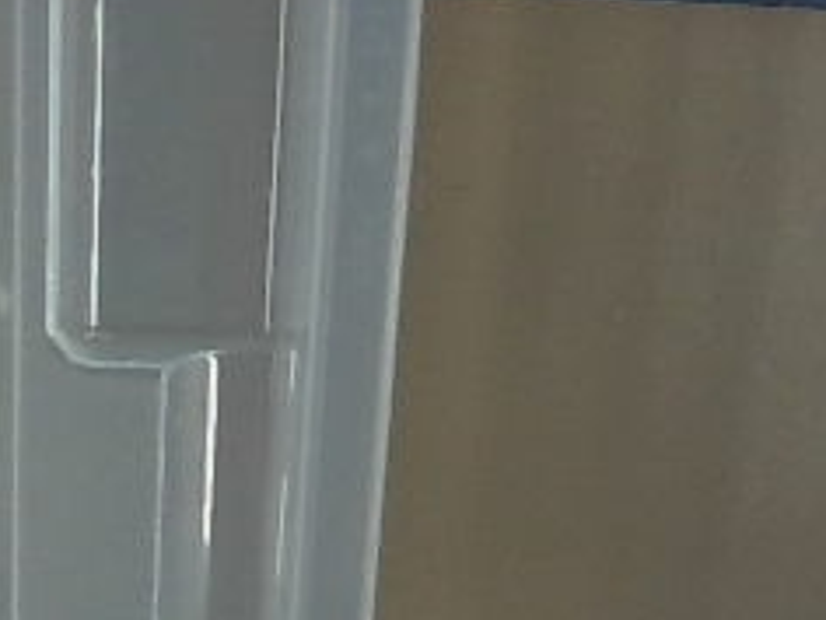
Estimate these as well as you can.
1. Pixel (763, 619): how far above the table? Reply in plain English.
It's 0.0cm up.
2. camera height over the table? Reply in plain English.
It's 42.9cm up.
